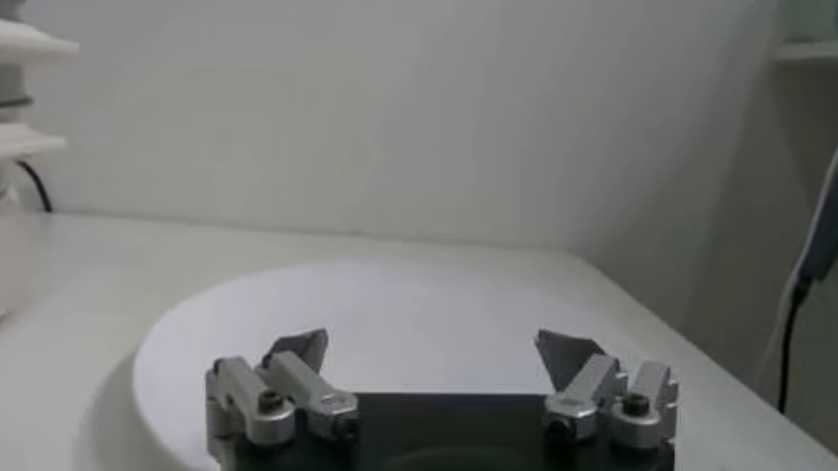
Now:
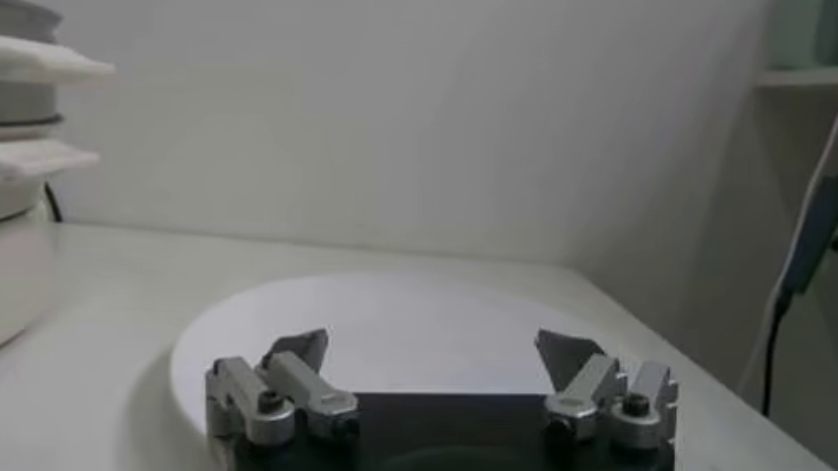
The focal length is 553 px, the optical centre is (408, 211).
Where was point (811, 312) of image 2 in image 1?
[833, 299]
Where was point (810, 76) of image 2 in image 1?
[831, 49]
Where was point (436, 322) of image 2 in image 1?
[430, 312]
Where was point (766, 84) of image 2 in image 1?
[784, 59]
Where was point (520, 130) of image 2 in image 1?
[523, 112]
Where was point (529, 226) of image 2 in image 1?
[533, 212]
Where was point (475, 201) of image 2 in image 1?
[476, 186]
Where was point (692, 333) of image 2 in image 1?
[705, 322]
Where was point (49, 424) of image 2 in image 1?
[5, 424]
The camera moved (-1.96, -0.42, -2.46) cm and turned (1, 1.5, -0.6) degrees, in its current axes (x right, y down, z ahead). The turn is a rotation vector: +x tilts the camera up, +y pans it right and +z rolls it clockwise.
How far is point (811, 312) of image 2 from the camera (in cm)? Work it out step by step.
Match in image 1: (833, 299)
Lens distortion: small
With the camera's turn undone = (833, 299) rotated by (-1, -1.5, 0.6) degrees = (811, 311)
Shift in y = 311 - 312 = -1 px, too small to triangulate
Depth by eye ≈ 79.8 cm
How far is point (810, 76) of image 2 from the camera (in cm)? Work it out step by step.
Match in image 1: (831, 49)
Lens distortion: small
With the camera's turn undone = (831, 49) rotated by (-1, -1.5, 0.6) degrees = (808, 67)
Shift in y = 67 - 76 = -9 px, too small to triangulate
Depth by eye ≈ 63.2 cm
